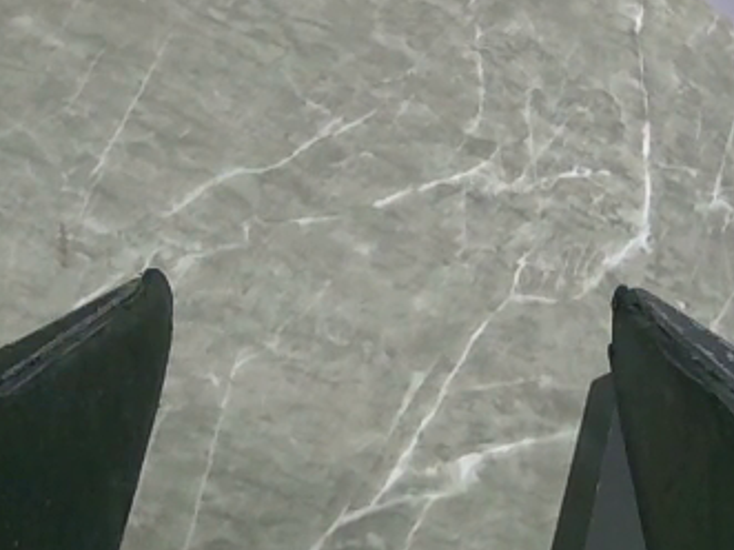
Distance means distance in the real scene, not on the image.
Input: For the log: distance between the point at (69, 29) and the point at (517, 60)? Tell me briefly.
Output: ~25.9 centimeters
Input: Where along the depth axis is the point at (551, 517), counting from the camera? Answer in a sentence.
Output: That's 39.7 centimeters.
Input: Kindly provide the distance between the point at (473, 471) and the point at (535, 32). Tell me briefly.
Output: 28.8 centimeters or so.
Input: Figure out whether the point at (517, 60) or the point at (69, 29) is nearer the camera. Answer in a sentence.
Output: The point at (69, 29) is nearer the lens.
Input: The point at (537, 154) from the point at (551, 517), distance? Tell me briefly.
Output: Roughly 20.2 centimeters in a straight line.
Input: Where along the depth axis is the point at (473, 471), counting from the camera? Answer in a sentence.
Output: I'd estimate 38.8 centimeters.
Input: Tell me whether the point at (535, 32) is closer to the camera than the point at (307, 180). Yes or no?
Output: No
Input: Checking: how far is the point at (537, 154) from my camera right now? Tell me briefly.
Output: About 49.1 centimeters from the camera.
